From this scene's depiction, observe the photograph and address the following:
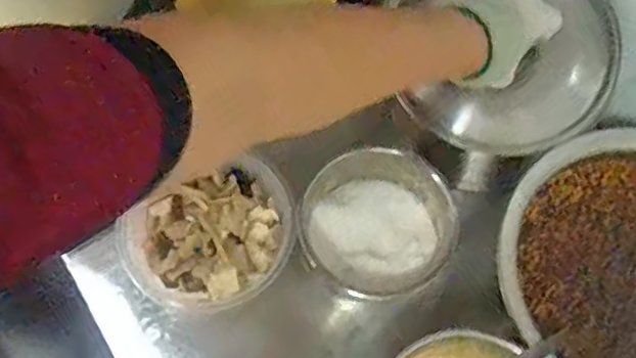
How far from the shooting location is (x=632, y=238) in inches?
23.51

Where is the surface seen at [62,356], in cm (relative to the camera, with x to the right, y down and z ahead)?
(-53.0, 36.9, 129.9)

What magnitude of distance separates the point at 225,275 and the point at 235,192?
0.300ft

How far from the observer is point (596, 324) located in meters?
0.559

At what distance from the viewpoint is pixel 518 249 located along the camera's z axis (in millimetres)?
585

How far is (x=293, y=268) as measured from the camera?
2.174 feet

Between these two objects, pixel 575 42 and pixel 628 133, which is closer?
pixel 628 133

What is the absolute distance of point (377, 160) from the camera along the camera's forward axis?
66.6cm

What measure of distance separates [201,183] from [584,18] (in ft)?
1.401

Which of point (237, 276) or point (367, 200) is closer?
point (237, 276)

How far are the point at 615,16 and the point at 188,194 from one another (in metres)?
0.467

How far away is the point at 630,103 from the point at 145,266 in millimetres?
528

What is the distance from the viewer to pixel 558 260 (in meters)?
0.584

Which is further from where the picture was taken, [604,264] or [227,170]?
[227,170]

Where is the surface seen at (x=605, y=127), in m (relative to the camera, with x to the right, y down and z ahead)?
(0.272, -0.049, 0.590)

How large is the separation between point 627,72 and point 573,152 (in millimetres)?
130

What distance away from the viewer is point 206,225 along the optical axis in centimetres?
62.3

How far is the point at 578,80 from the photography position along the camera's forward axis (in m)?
0.654

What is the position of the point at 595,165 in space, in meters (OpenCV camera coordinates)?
(0.276, -0.014, 0.622)

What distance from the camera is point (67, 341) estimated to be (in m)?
1.301

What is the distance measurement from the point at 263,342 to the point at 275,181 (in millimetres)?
168
